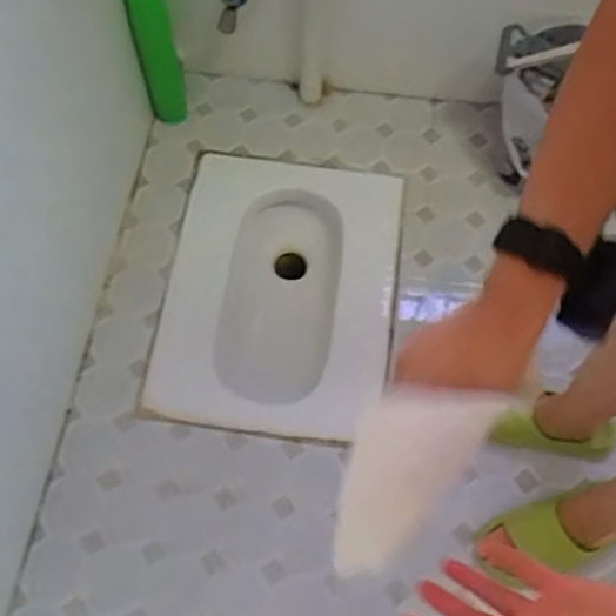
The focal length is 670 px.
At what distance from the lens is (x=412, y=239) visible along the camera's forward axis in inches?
50.21

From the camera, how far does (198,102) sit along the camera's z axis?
1.378m

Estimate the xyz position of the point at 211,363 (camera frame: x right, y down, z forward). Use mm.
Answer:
(-174, 99, 1195)

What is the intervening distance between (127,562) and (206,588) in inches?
5.14

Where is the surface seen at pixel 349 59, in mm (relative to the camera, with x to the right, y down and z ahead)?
(85, -510, 1342)

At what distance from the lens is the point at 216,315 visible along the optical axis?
4.047 feet

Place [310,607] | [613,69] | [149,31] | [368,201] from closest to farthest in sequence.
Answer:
[613,69]
[310,607]
[149,31]
[368,201]

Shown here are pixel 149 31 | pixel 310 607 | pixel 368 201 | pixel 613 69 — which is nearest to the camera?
pixel 613 69

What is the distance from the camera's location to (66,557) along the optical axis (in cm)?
104.8

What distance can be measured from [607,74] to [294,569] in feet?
2.934

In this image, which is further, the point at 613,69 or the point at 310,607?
the point at 310,607

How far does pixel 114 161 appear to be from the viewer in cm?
129.9

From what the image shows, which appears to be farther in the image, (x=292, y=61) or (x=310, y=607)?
(x=292, y=61)

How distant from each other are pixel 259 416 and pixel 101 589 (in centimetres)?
36.0

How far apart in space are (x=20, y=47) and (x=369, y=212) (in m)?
0.684

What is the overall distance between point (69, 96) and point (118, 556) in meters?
0.796

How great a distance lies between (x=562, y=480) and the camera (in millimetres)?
1124

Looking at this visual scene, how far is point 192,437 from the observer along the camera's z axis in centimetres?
115.1

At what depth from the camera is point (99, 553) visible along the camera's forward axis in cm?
106.1

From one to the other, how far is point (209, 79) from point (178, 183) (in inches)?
9.93

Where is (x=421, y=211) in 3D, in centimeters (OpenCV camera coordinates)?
(22.2, -19.1, 130.0)

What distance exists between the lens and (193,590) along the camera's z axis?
105.7cm
